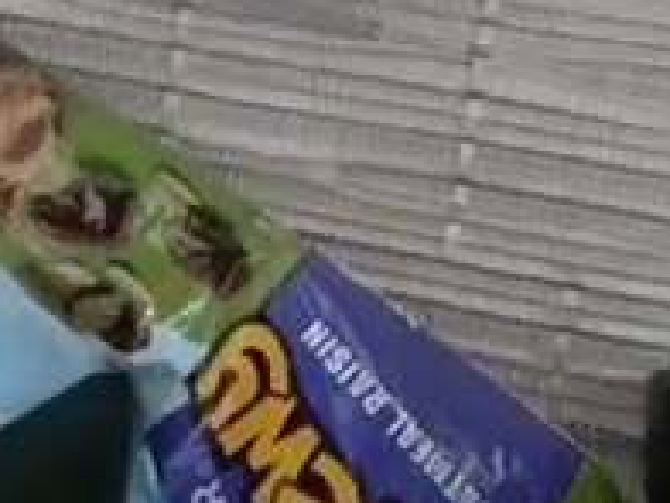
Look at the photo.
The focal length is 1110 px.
The range from the camera to the green bar at (5, 272) is 94 mm.
The difference in camera distance, pixel (668, 295) minus pixel (49, 446), is 24 mm.
Relative to the camera, pixel (117, 484) sits at a depth of 95 mm.
In this image, the depth of pixel (408, 449) is roughly 91 mm.
